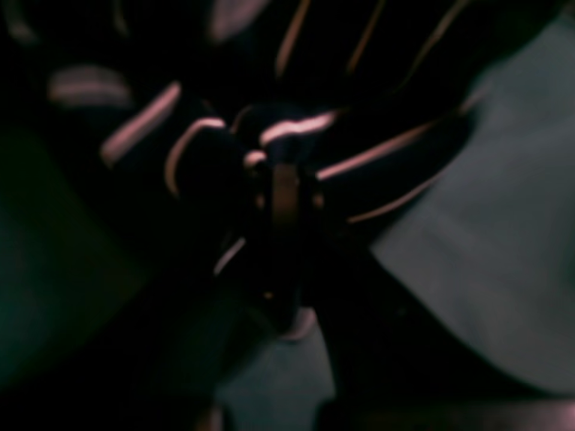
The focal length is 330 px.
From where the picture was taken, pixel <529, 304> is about 17.2 cm away.
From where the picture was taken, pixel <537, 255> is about 17.6 cm away.
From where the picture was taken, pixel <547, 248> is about 17.8 cm away.
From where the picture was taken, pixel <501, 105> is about 18.3 cm away.
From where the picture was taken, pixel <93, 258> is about 13.8 cm away.
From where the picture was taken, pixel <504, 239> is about 17.3 cm away.
